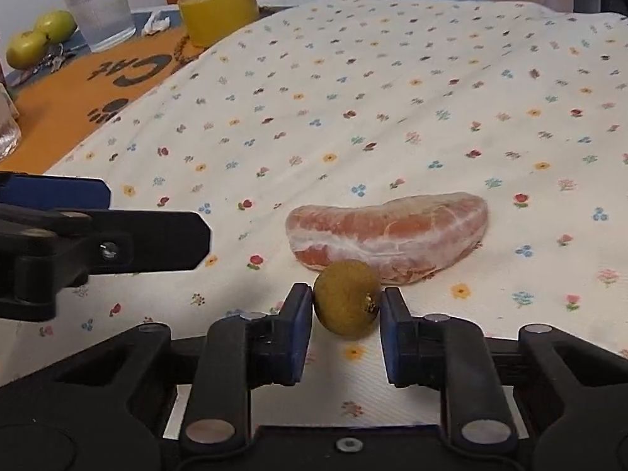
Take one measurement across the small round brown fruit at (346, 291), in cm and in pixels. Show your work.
Actual size ≈ 2.9 cm
Edge pixels: (340, 336), (351, 260)
Apparent size = √((351 − 340)² + (336 − 260)²) = 77 px
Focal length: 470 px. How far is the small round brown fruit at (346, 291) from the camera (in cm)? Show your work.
Distance from the camera = focal length × actual size ÷ apparent size = 470 × 2.9 ÷ 77 = 17.7 cm
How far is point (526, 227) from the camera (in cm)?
19.4
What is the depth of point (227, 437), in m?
0.06
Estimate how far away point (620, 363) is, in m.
0.07
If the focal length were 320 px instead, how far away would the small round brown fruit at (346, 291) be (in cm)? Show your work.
Distance from the camera = focal length × actual size ÷ apparent size = 320 × 2.9 ÷ 77 = 12.1 cm
